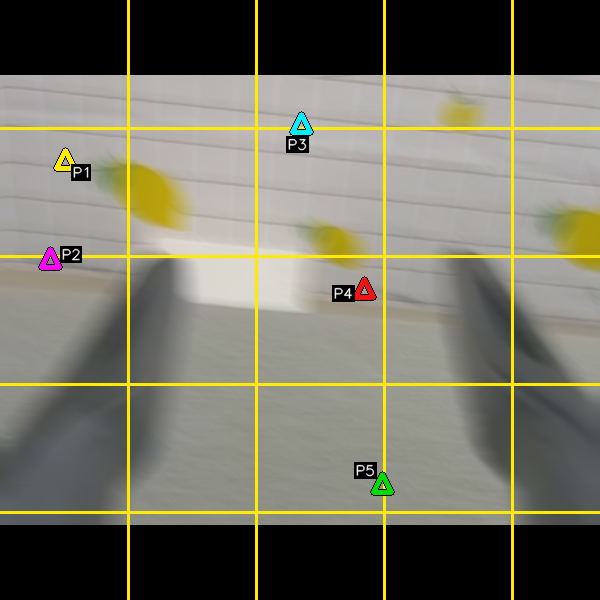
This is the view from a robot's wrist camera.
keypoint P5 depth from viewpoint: 0.28 m.
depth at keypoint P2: 0.90 m.
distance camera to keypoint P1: 0.82 m.
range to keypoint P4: 0.90 m.
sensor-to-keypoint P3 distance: 0.78 m.
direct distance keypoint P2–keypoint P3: 0.38 m.
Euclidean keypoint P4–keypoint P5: 0.62 m.
